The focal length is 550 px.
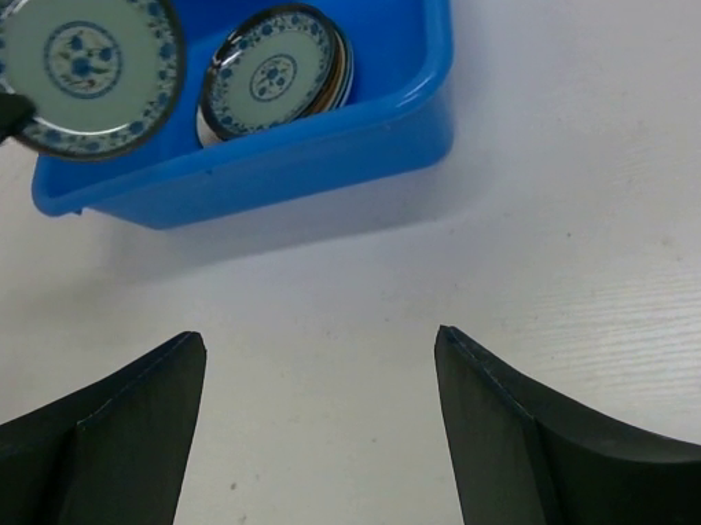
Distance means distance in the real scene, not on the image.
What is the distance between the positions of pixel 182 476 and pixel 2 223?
2.470 feet

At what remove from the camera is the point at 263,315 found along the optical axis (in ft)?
1.570

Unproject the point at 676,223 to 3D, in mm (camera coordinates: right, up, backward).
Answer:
(215, 26, -360)

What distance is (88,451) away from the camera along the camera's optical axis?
3.13 inches

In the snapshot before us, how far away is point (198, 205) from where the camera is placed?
0.500m

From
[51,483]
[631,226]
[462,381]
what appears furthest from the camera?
[631,226]

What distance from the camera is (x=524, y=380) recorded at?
10.3cm

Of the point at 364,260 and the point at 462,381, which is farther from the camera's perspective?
the point at 364,260

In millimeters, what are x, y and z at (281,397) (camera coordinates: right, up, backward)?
(-57, -111, -443)

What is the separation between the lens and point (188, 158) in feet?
1.324

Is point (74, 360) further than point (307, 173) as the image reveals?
Yes

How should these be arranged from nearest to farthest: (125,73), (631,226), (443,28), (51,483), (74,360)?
(51,483), (443,28), (631,226), (125,73), (74,360)

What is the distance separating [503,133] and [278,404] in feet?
0.935

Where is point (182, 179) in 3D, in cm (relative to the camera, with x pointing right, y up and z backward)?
(-12.8, 6.3, -41.0)

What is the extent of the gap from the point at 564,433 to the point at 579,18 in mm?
460

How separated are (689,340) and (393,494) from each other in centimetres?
21.6

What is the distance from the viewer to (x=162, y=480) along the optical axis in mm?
112

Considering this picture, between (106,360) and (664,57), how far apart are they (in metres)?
0.561

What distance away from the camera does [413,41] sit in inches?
20.02

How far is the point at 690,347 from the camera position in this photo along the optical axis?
13.09 inches

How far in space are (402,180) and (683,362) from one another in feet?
0.804

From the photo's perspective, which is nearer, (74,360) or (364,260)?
(364,260)

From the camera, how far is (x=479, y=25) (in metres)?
0.488
